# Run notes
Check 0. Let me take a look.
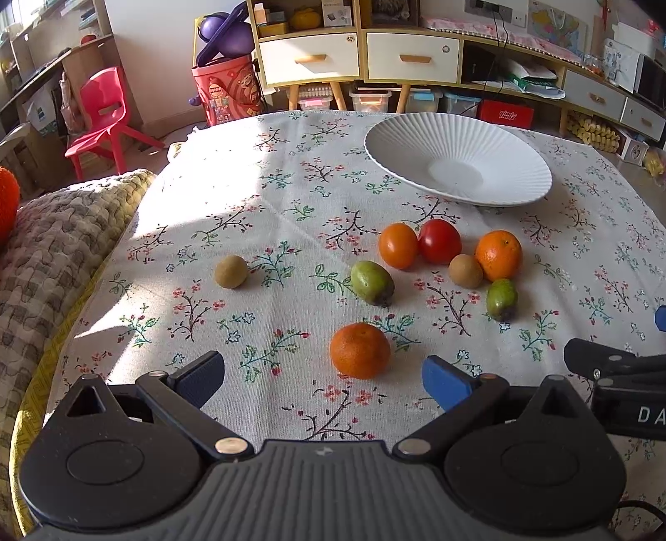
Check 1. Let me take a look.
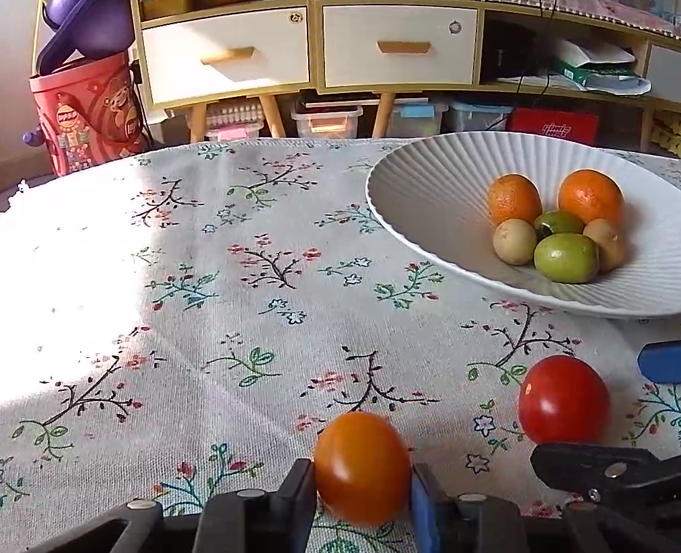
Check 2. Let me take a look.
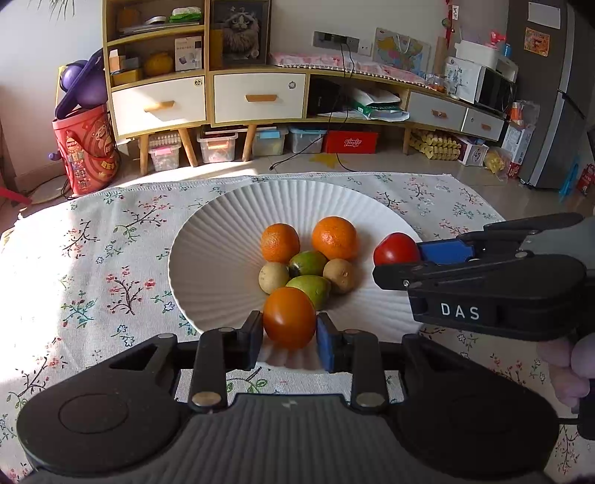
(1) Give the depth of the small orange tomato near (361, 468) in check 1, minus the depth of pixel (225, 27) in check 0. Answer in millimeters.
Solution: -687 millimeters
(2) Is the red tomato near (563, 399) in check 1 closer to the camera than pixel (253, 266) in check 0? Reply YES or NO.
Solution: YES
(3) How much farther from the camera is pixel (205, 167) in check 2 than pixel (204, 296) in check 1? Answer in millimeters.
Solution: 861 millimeters
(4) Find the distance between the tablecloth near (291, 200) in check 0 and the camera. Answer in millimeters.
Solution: 312 millimeters
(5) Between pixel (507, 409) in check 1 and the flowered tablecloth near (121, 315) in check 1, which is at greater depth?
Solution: the flowered tablecloth near (121, 315) in check 1
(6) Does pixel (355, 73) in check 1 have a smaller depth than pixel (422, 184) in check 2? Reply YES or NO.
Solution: NO
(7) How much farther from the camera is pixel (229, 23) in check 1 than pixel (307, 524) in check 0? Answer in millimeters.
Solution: 954 millimeters
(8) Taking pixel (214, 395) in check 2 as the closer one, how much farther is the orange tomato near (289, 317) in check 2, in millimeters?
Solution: 80 millimeters
